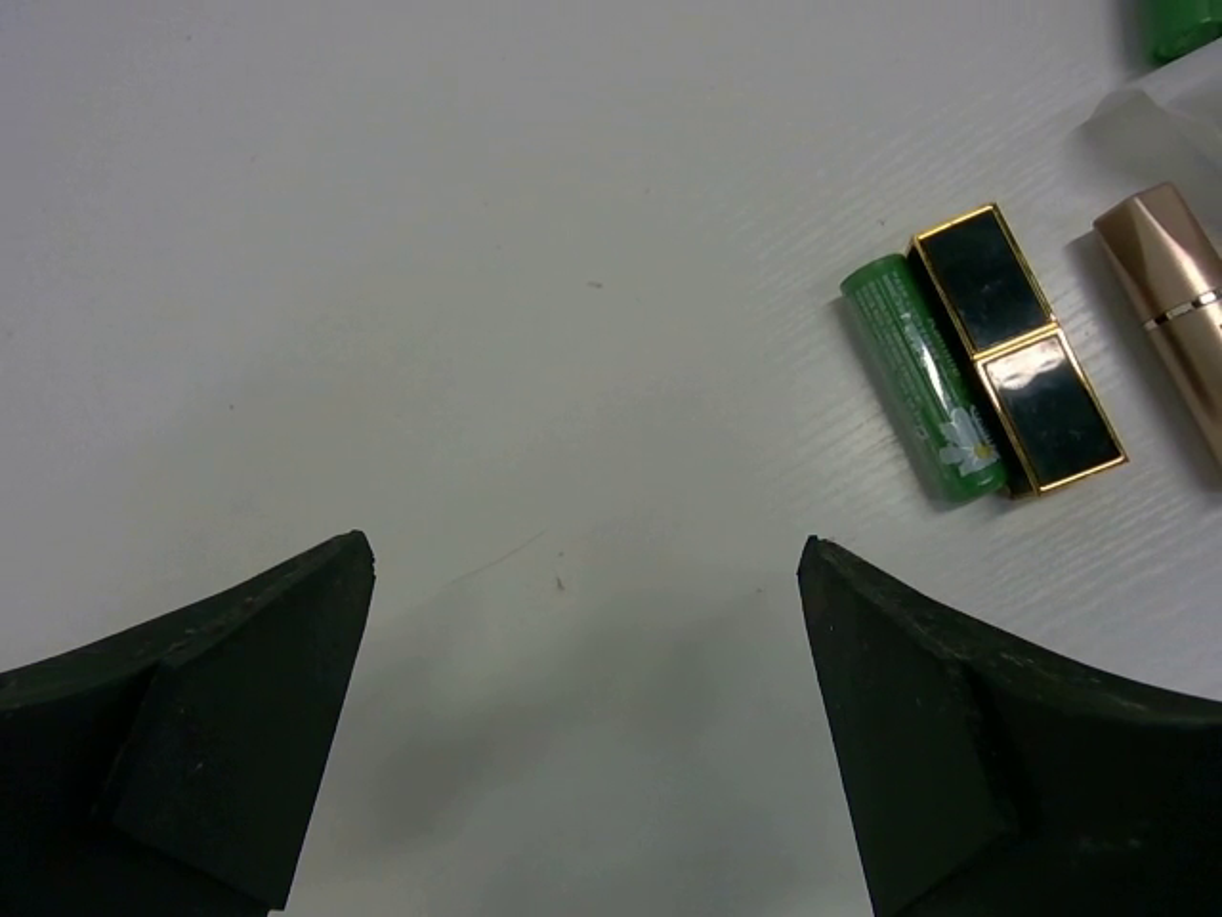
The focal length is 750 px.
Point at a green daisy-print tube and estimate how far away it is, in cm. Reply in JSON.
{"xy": [948, 434], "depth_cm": 19.3}
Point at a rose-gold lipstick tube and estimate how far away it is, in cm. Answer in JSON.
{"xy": [1165, 258], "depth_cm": 18.5}
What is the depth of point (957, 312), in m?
0.192
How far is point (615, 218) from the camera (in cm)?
23.7
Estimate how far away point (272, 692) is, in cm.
10.7
